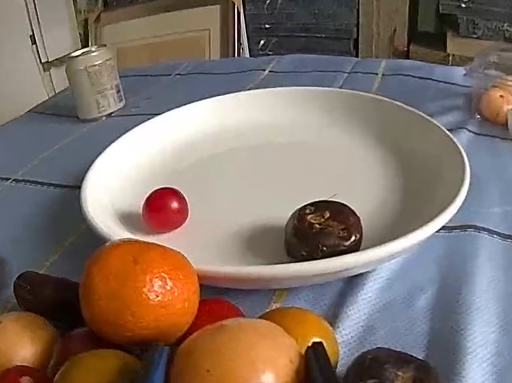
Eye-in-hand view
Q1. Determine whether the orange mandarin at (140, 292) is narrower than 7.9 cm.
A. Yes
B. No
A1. A

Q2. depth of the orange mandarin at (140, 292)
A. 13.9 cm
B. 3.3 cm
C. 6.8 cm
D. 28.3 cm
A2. A

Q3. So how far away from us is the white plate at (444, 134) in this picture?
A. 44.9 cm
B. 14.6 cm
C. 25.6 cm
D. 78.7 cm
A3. C

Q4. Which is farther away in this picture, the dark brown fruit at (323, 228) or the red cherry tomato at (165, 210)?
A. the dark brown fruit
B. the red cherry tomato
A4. B

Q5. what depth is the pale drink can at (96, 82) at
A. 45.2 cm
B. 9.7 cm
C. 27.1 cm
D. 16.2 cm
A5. A

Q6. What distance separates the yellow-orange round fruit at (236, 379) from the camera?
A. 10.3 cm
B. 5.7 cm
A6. A

